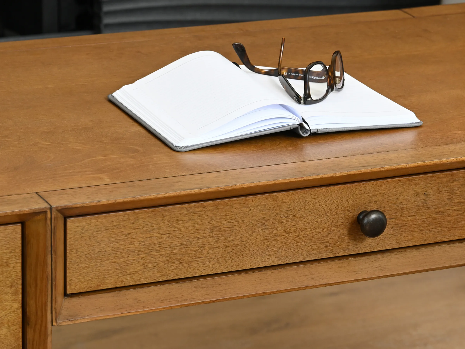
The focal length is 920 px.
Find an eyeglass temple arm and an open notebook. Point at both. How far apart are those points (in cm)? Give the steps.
Eyeglass temple arm: at (249, 64), depth ~ 93.0 cm
Open notebook: at (243, 104), depth ~ 80.5 cm
Gap across the image ~ 5.1 cm
Depth gap = 93.0 - 80.5 = 12.5 cm
Straight-line distance = sqrt(gap across the image**2 + depth gap**2) = sqrt(5.1**2 + 12.5**2) = 13.5 cm
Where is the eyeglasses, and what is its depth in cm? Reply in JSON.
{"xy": [308, 75], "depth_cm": 85.6}
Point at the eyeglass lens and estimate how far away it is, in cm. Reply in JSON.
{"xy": [317, 81], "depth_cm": 90.4}
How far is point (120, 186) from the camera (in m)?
0.74
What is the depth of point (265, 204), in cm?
77.1
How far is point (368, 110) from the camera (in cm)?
84.9
